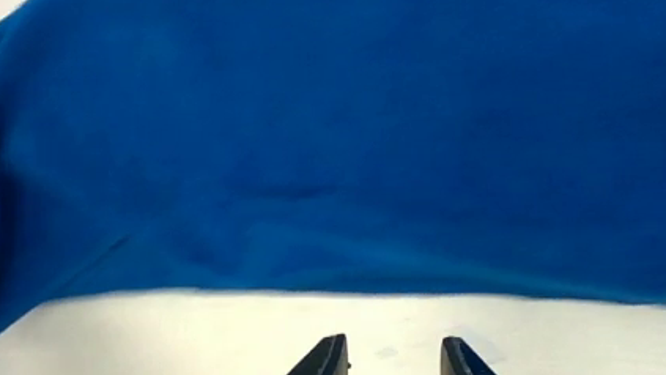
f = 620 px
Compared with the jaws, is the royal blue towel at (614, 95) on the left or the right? Right
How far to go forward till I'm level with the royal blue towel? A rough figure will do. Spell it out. Ninety-one millimetres
